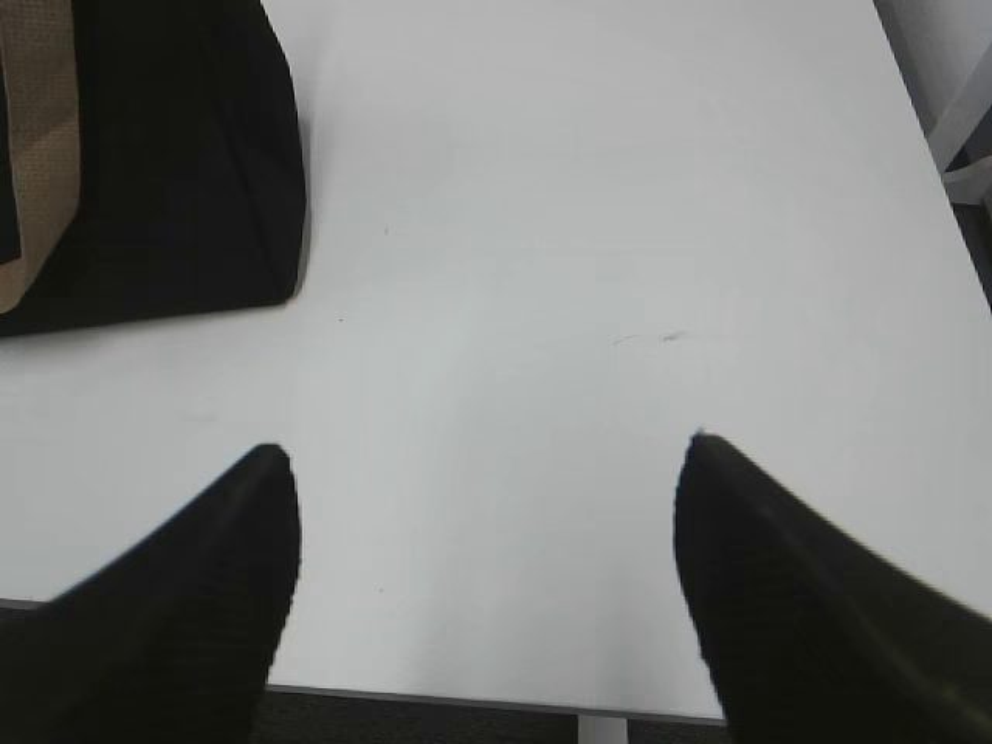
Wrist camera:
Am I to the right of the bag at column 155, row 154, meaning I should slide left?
yes

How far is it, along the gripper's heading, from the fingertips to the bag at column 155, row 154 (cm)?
roughly 23.6 cm

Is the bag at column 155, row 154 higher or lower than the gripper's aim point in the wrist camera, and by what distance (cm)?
up by 1.2 cm

